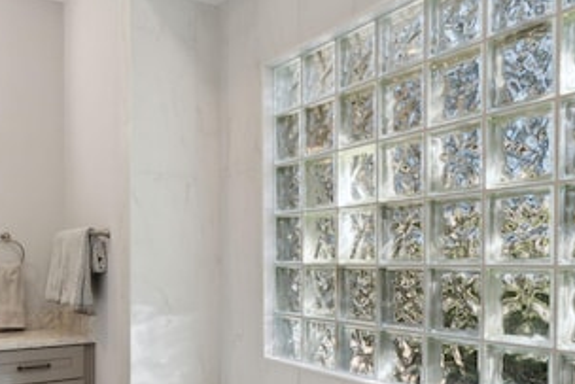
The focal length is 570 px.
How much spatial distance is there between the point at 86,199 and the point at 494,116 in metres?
2.08

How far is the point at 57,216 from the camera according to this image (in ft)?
10.4

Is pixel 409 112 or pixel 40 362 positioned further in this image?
pixel 40 362

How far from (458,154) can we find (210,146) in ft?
4.15

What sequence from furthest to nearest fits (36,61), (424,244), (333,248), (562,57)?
1. (36,61)
2. (333,248)
3. (424,244)
4. (562,57)

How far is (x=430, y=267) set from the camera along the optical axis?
1.57 metres

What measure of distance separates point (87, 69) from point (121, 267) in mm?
1097

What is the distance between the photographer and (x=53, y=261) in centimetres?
275

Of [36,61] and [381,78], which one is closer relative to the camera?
[381,78]

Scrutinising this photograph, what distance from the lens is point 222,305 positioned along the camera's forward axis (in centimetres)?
244

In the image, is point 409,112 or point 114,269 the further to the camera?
point 114,269

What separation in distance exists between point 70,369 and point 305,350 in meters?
1.25

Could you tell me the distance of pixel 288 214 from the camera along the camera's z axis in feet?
7.07

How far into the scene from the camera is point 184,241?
7.94 feet

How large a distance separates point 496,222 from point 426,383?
492 millimetres

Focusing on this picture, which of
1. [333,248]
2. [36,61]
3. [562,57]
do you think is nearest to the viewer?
[562,57]

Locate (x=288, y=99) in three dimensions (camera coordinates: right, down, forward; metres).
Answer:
(0.01, -0.34, 2.25)

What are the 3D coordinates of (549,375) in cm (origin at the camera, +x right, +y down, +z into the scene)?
(60, 42, 125)

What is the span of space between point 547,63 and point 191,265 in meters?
1.60

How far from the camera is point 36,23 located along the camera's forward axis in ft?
10.6

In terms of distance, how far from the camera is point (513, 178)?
140 centimetres

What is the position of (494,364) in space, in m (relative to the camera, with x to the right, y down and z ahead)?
(0.53, 0.44, 1.39)

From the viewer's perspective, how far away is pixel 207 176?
2.51 metres
